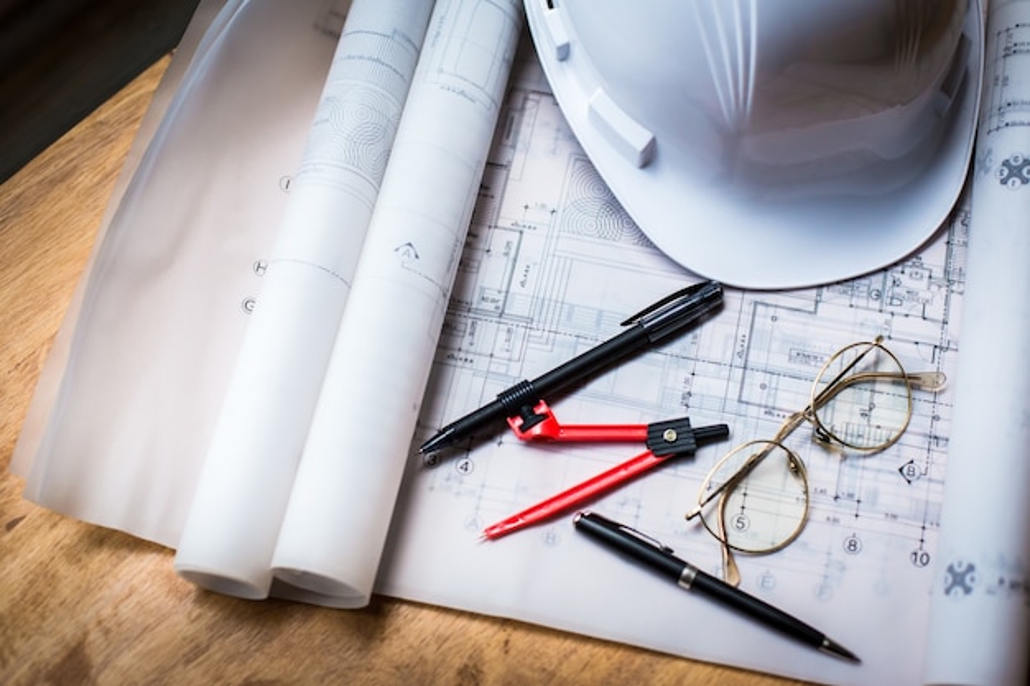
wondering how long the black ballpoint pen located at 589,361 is about 14cm
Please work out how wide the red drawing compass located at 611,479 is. about 5cm
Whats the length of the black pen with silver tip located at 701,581 about 12cm
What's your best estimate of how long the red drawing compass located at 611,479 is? about 11cm
